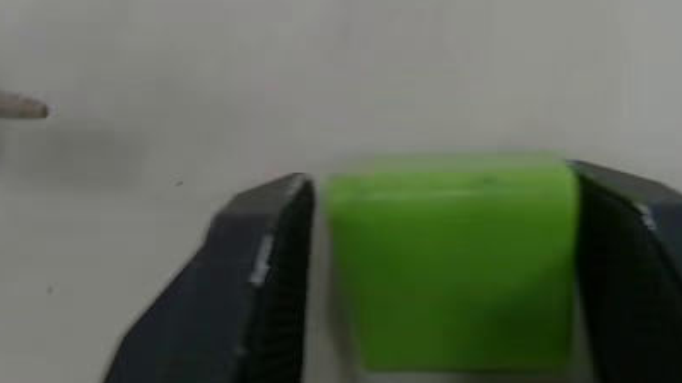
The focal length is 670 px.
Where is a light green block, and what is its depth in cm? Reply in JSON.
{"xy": [455, 255], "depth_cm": 8.4}
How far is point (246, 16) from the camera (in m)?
0.130
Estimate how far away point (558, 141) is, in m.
0.105
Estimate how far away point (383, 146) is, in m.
0.110
